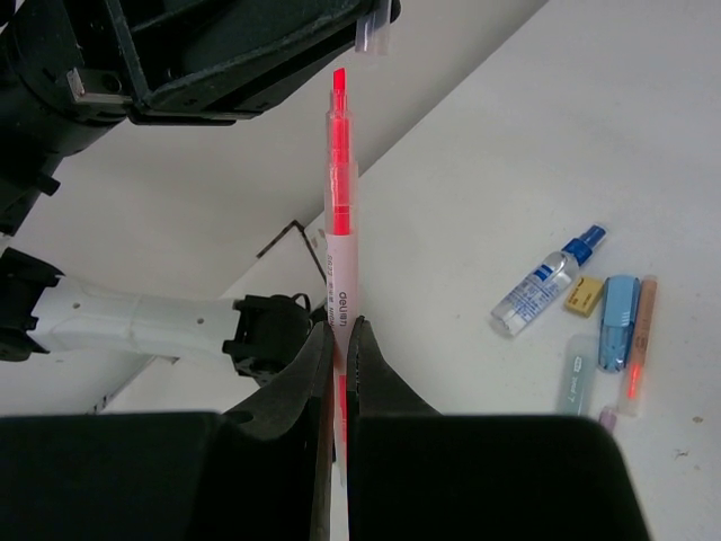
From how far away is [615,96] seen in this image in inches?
19.36

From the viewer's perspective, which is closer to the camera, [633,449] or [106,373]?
[633,449]

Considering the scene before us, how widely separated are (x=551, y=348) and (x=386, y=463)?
40.7 cm

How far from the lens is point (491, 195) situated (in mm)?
529

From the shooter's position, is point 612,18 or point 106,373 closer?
point 612,18

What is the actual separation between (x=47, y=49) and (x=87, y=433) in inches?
8.15

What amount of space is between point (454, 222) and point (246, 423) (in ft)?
1.643

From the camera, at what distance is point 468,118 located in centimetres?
62.4

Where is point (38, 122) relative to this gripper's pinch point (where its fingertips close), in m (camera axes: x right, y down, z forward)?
(-0.149, -0.092, 0.061)

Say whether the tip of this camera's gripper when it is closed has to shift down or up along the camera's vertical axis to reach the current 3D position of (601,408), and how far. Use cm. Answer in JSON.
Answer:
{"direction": "down", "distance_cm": 8.8}

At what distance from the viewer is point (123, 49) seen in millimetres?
149

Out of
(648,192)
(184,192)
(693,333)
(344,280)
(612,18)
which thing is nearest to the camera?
(344,280)

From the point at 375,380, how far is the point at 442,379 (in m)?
0.374

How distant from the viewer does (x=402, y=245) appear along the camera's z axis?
578 millimetres

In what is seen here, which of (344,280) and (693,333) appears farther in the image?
(693,333)

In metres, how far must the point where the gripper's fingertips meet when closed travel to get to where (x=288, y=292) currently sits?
0.533

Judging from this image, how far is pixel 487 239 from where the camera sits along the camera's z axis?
1.644ft

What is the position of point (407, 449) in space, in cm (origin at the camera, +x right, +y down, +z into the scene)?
(0.3, 1.3, 3.2)

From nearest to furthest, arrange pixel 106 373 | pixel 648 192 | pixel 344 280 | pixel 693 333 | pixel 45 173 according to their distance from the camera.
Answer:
pixel 344 280, pixel 45 173, pixel 693 333, pixel 648 192, pixel 106 373

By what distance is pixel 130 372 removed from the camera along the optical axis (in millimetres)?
819

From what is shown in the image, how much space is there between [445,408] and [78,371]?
2.223 feet

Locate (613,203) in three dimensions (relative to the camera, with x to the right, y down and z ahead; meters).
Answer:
(0.245, -0.069, 0.431)

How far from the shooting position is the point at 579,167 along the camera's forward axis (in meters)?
0.474

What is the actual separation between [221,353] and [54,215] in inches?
14.50

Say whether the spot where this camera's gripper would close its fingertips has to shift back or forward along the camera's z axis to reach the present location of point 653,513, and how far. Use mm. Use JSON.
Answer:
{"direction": "forward", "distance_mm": 152}

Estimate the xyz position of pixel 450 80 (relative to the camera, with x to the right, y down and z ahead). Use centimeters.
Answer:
(13.9, -30.6, 70.2)

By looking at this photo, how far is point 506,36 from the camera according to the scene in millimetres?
692
